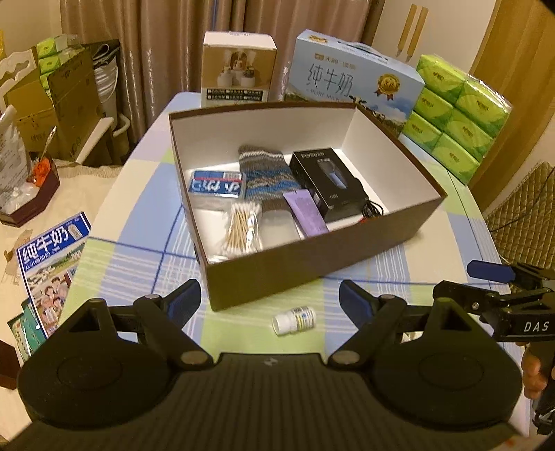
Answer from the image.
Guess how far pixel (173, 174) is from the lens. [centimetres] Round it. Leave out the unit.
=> 41
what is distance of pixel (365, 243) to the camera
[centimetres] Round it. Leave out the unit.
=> 30
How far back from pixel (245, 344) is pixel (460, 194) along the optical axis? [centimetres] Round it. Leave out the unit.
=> 25
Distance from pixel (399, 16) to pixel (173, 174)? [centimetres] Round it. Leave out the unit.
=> 111
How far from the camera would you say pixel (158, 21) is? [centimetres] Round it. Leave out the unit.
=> 97
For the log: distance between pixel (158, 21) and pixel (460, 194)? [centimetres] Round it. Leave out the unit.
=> 152
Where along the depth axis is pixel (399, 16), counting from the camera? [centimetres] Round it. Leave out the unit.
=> 74
